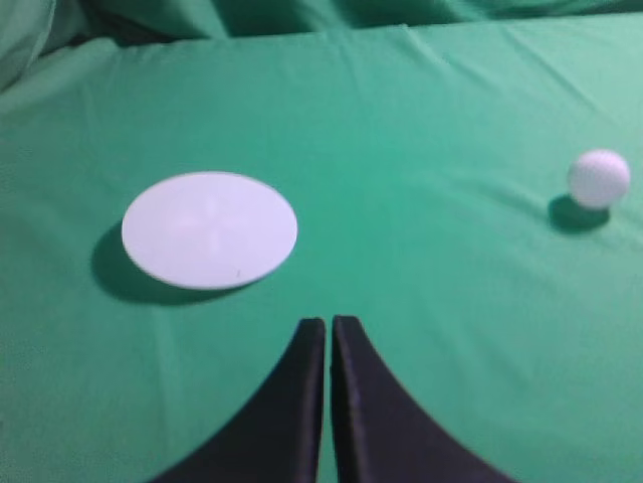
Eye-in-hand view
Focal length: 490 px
Prompt: How far is the white round plate located at (213,230) from where the fingertips are, in centimeters? Tell me briefly.
Response: The white round plate located at (213,230) is located 24.2 cm from the end effector's fingertips.

Prompt: What's the camera depth reading for the ball located at (599,175), in centimeters? Tell me briefly.
Response: Measured from the camera, the ball located at (599,175) is 33.9 cm away.

Prompt: Would lining up on the ball located at (599,175) mean heading right?
Response: Yes.

